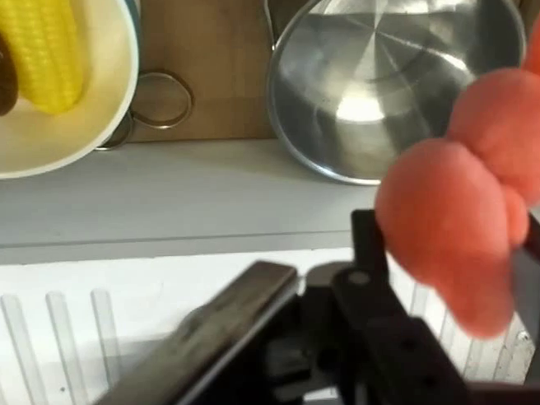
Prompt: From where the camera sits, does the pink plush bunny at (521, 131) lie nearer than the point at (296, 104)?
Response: Yes.

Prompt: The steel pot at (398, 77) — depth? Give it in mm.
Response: Approximately 299 millimetres.

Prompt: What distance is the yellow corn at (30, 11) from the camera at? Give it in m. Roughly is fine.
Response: Approximately 0.26 metres.

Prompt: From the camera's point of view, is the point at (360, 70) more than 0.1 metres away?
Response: Yes.

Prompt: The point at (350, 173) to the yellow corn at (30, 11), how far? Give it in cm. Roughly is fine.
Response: Approximately 15 centimetres.

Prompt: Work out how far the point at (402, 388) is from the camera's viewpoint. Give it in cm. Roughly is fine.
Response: Approximately 8 centimetres.

